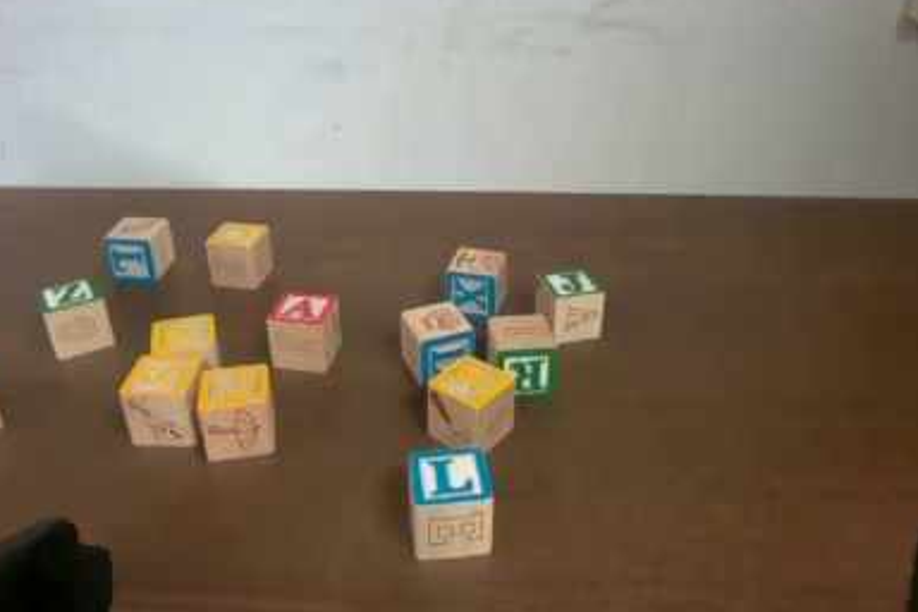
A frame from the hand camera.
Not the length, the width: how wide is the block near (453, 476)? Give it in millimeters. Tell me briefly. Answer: The block near (453, 476) is approximately 31 mm in width.
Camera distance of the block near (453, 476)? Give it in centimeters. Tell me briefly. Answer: Relative to the camera, the block near (453, 476) sits at a depth of 30.4 cm.
